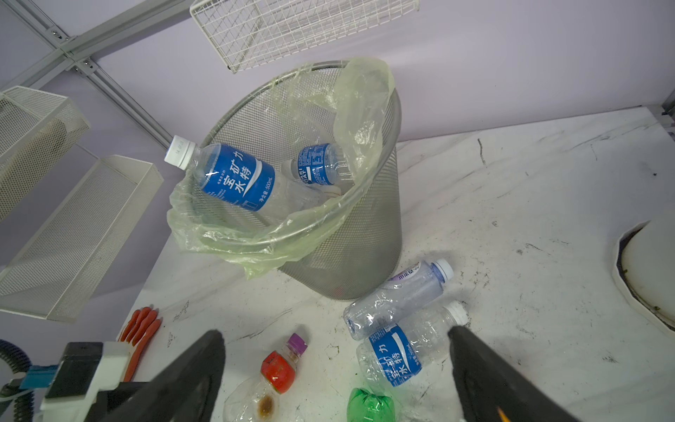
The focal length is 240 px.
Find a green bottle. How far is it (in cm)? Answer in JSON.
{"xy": [369, 408], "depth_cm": 30.0}
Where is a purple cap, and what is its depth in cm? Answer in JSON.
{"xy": [296, 343], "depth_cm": 39.2}
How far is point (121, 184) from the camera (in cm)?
60.4
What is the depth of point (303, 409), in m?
0.37
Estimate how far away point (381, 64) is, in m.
0.26
